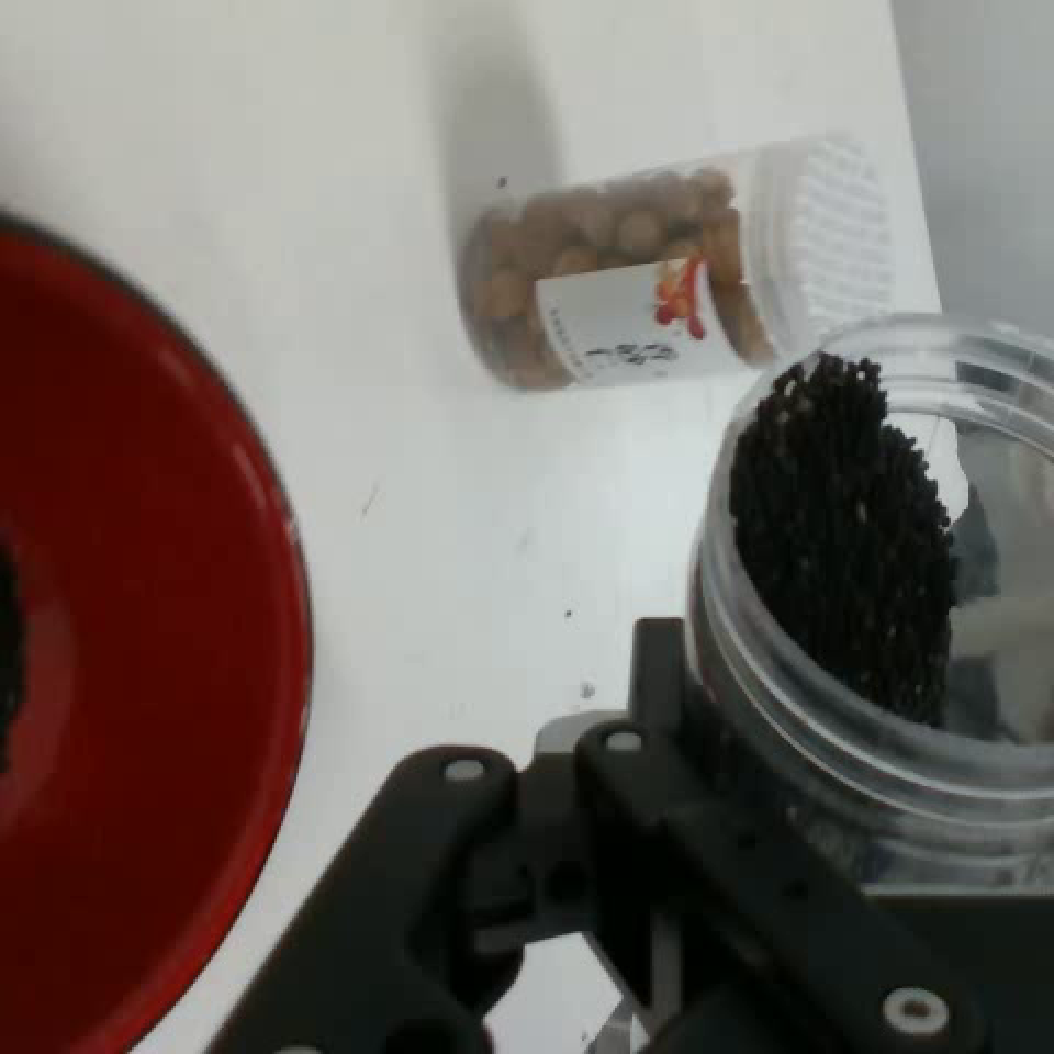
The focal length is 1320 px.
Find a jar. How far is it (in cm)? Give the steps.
Position in the image: (708, 264)
Edges: (466, 318), (888, 230)
Apparent size = √((888 − 466)² + (318 − 230)²) = 431 px
Physical size ≈ 13.1 cm
Distance = focal length × physical size ÷ apparent size = 1320 × 13.1 ÷ 431 = 40.1 cm
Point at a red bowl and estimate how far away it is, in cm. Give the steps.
Position in the image: (119, 844)
Edges: (27, 630), (308, 630)
Apparent size = 308 − 27 = 281 px
Physical size ≈ 6.0 cm
Distance = focal length × physical size ÷ apparent size = 1320 × 6.0 ÷ 281 = 28.2 cm
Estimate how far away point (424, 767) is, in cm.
14.0
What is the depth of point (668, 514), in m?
0.512
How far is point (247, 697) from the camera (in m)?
0.279
